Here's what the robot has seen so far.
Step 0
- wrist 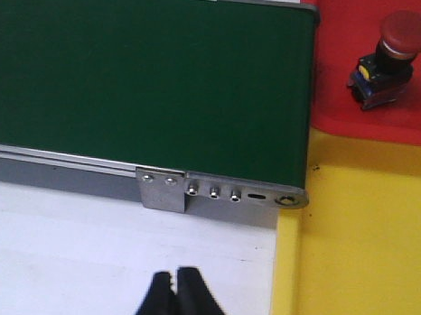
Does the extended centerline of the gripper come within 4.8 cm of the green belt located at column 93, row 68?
no

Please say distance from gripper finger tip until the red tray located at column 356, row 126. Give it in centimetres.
26.9

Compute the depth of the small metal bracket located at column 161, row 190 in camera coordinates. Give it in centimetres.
31.0

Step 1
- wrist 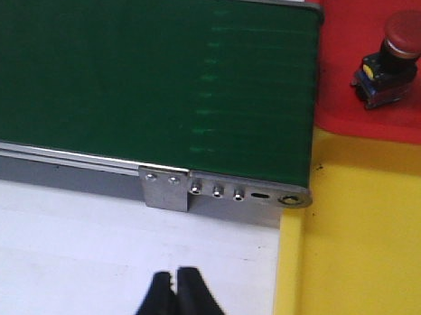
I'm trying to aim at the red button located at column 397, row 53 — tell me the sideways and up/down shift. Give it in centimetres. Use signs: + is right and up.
[+15.4, +4.6]

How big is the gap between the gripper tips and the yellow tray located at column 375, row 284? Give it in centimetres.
24.9

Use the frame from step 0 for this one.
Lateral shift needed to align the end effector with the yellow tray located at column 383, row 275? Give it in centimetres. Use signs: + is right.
+14.7

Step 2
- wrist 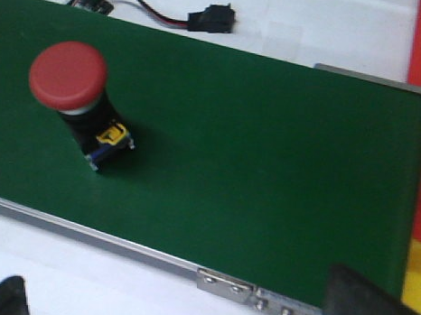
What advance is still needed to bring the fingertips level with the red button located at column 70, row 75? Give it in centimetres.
12.5

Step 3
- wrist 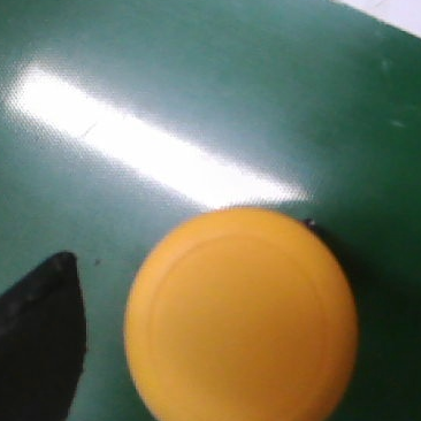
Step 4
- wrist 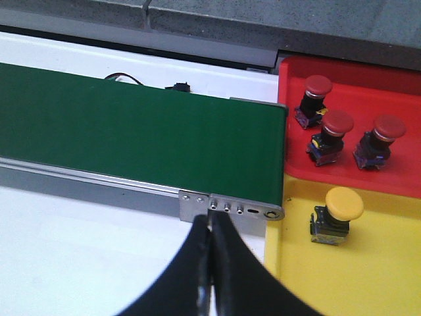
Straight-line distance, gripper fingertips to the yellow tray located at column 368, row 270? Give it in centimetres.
32.5

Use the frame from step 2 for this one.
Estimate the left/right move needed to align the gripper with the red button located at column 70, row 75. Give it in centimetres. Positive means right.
-5.4

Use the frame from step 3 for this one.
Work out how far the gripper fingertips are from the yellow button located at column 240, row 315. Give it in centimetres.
0.8

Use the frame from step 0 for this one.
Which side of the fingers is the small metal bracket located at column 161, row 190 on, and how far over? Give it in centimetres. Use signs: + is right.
-1.2

